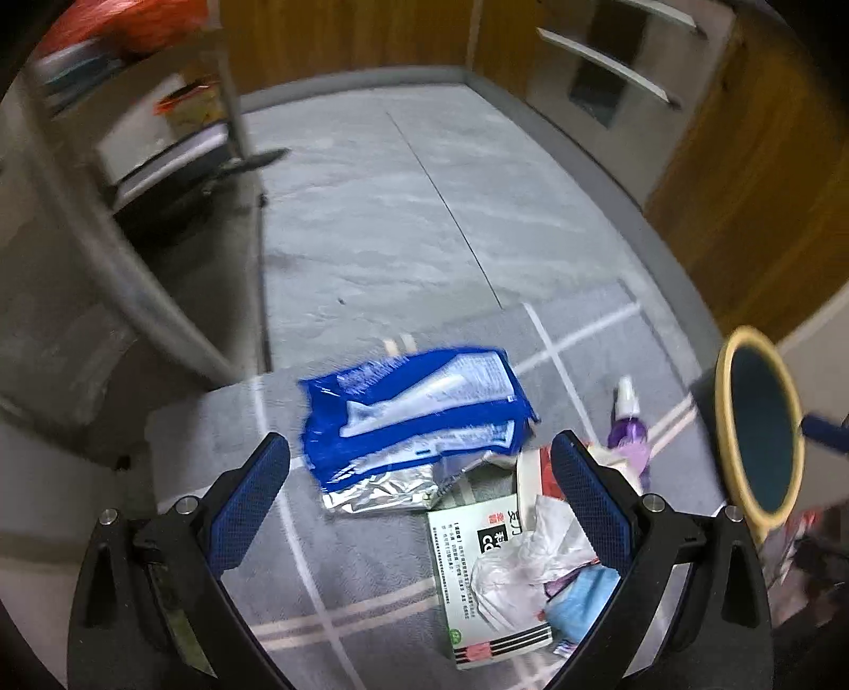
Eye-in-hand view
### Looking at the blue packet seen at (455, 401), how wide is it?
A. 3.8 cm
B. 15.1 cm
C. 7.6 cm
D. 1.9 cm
C

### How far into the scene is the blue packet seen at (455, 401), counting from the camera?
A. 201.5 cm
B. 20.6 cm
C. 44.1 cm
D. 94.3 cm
B

